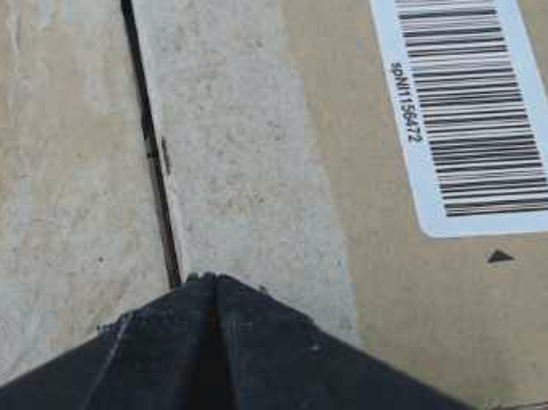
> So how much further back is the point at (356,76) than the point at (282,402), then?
8.2 cm.
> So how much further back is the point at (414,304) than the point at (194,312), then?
2.4 cm.
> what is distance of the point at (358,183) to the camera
17.5 cm.
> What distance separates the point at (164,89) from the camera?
18.3 cm.
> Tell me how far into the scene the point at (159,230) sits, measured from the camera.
17.1 cm.
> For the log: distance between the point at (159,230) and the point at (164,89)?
2.7 cm.
